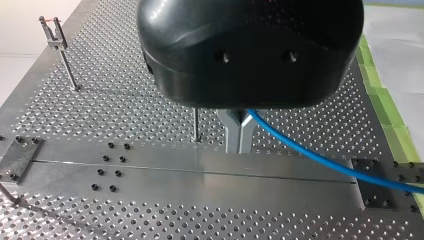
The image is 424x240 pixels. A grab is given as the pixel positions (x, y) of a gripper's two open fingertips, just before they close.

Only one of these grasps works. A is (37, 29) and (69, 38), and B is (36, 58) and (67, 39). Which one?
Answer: A

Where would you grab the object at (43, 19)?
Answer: [[38, 41], [67, 25]]

